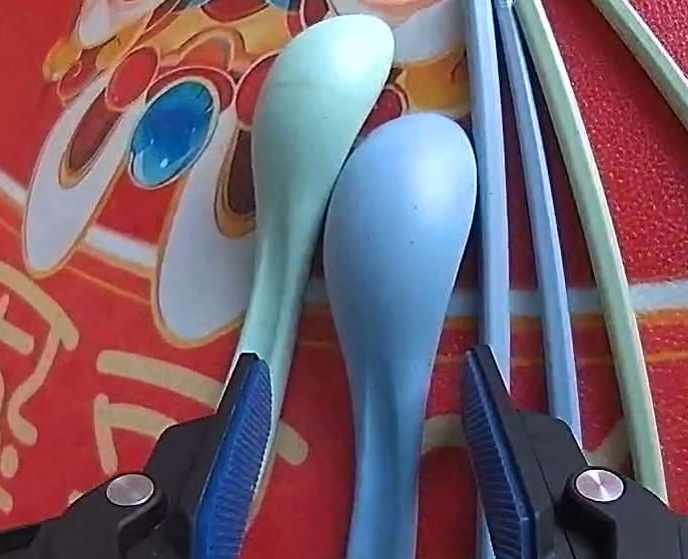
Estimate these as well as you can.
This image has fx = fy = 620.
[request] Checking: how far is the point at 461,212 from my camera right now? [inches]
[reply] I'd say 5.2 in.
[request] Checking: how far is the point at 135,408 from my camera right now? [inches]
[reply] I'd say 6.6 in.
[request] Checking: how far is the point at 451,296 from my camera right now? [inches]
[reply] I'd say 5.5 in.
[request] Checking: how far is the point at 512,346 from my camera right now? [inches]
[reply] I'd say 5.2 in.
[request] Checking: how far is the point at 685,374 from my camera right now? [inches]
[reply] I'd say 4.5 in.
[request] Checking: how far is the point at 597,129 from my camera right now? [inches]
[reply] I'd say 5.4 in.
